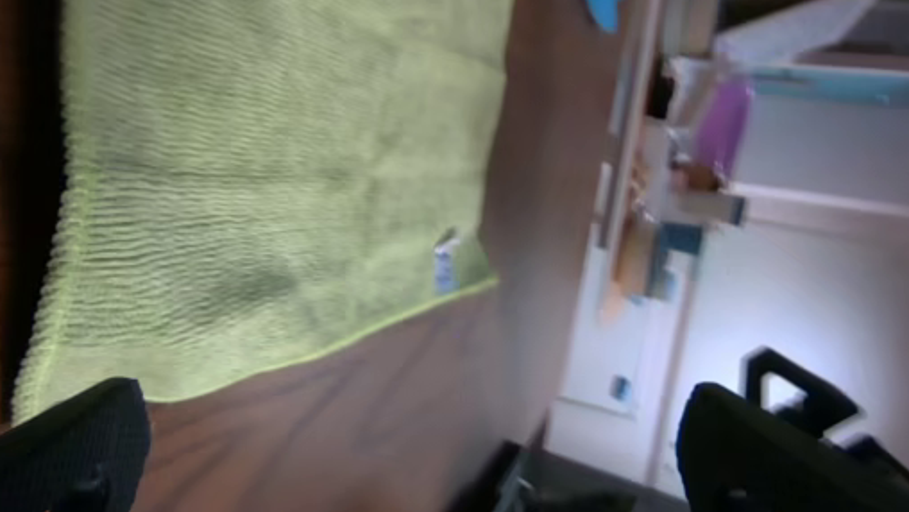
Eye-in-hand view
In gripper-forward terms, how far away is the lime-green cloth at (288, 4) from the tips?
about 123 mm
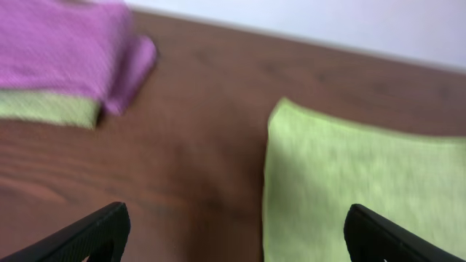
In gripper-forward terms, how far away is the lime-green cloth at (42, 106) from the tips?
about 155 mm
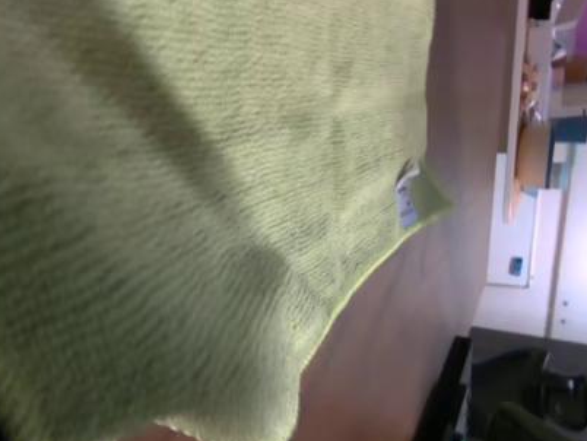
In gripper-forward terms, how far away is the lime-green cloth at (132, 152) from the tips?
about 20 mm
